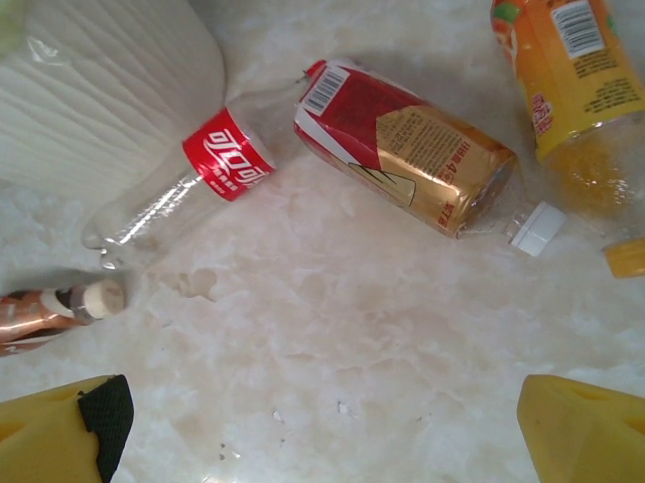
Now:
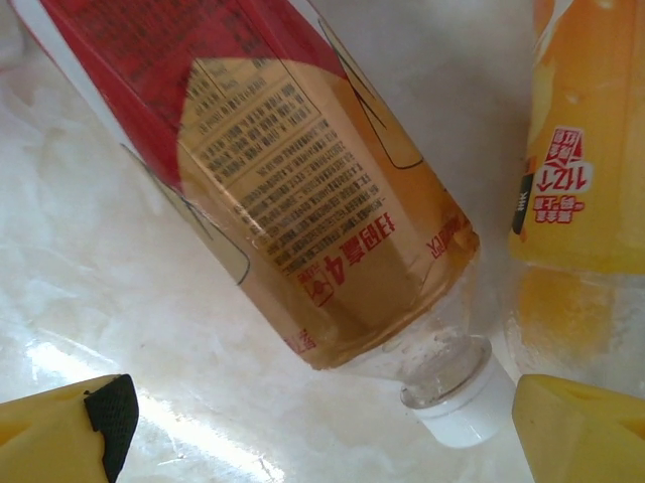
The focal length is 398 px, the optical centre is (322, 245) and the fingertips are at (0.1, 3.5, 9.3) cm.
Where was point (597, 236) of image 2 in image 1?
[563, 125]
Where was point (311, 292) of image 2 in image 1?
[445, 180]
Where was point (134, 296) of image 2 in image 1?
[349, 261]
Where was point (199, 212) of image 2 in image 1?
[389, 173]
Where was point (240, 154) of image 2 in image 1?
[402, 141]
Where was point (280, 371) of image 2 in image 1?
[440, 275]
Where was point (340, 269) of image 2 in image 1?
[453, 167]
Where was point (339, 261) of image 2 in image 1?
[452, 164]
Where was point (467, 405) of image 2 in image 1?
[533, 224]
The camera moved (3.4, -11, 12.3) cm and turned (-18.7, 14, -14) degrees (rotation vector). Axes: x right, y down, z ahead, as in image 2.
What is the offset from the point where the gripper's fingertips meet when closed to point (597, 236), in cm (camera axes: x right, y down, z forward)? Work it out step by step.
In image 1: (563, 125)
Lens distortion: small
With the camera's turn undone = (563, 125) rotated by (18.7, -14, 14) degrees = (504, 45)
Shift in y = 45 - 236 = -191 px
Pixels from centre = 45 - 245 = -200 px
Depth = (focal length * move down - pixels from centre * move ahead) / shift = (398 * (-11) - (-200) * 12.3) / (-191) = (-4378 - (-2460)) / (-191) = -1918 / (-191) = 10.0 cm
Right of the camera = (x - centre x) * depth / focal length = (597 - 322) * 10.0 / 398 = 6.9 cm
Down from the camera = (y - centre y) * depth / focal length = (236 - 245) * 10.0 / 398 = -0.2 cm
From the fingertips = (right, down, depth) - fingertips = (6.9, -0.2, 10.0) - (0.1, 3.5, 9.3) = (6.8, -3.7, 0.7) cm
If I closed now, would that point be between the fingertips? no
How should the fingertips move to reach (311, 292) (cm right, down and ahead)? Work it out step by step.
In image 1: (445, 180)
Lens distortion: small
With the camera's turn undone = (445, 180) rotated by (18.7, -14, 14) degrees = (380, 65)
Shift in y = 65 - 292 = -227 px
Pixels from centre = 65 - 245 = -180 px
Depth = (focal length * move down - pixels from centre * move ahead) / shift = (398 * (-11) - (-180) * 12.3) / (-227) = (-4378 - (-2214)) / (-227) = -2164 / (-227) = 9.5 cm
Right of the camera = (x - centre x) * depth / focal length = (311 - 322) * 9.5 / 398 = -0.3 cm
Down from the camera = (y - centre y) * depth / focal length = (292 - 245) * 9.5 / 398 = 1.1 cm
From the fingertips = (right, down, depth) - fingertips = (-0.3, 1.1, 9.5) - (0.1, 3.5, 9.3) = (-0.4, -2.4, 0.2) cm
If I closed now, would that point be between the fingertips? no
